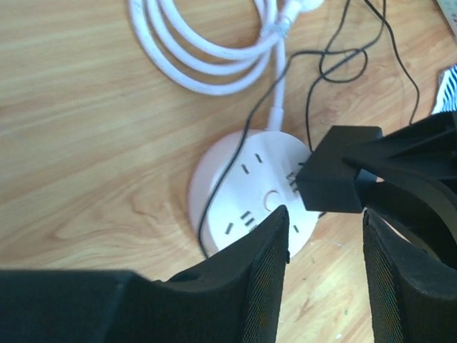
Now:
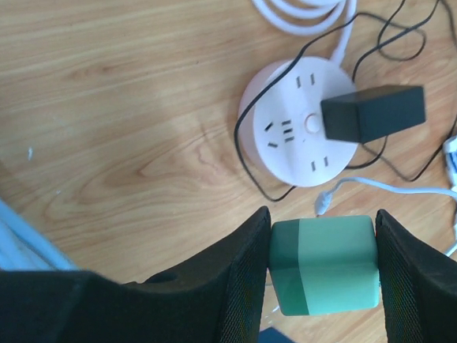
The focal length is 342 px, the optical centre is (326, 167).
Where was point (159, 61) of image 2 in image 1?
[72, 96]
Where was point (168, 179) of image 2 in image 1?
[94, 238]
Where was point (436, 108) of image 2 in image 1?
[389, 125]
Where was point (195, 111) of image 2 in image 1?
[124, 153]
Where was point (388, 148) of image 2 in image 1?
hidden
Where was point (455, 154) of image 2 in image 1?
hidden
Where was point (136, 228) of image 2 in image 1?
hidden
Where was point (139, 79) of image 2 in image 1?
[46, 120]
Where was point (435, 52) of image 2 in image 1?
[382, 70]
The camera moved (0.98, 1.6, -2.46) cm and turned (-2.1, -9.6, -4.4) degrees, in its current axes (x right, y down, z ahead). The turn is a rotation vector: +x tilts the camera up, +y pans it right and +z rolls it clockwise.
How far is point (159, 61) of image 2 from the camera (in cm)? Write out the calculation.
In image 1: (72, 96)
Lens distortion: small
With the camera's turn undone = (72, 96) rotated by (2.1, 9.6, 4.4) degrees = (156, 75)
Parallax in y = 75 - 61 = 14 px
Pixels from centre = 75 - 167 = -92 px
Depth = (focal length * move down - pixels from centre * move ahead) / parallax = (342 * 1.6 - (-92) * (-2.46)) / 14 = (547.2 - 226.32) / 14 = 320.88 / 14 = 22.9 cm
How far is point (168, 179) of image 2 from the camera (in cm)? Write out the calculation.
In image 1: (94, 238)
Lens distortion: small
With the camera's turn undone = (94, 238) rotated by (2.1, 9.6, 4.4) degrees = (167, 205)
Parallax in y = 205 - 179 = 26 px
Pixels from centre = 205 - 167 = 38 px
Depth = (focal length * move down - pixels from centre * move ahead) / parallax = (342 * 1.6 - 38 * (-2.46)) / 26 = (547.2 - (-93.48)) / 26 = 640.68 / 26 = 24.6 cm
